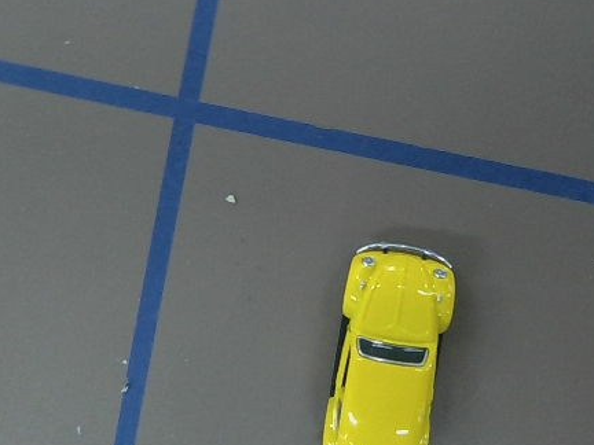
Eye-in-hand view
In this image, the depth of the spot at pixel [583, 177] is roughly 283 mm.
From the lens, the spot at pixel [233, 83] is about 294 mm away.
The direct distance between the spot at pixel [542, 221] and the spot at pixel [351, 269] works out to 91 mm.
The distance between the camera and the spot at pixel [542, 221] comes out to 287 mm.
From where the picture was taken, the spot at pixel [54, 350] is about 317 mm away.
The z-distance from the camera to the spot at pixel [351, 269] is 282 mm.
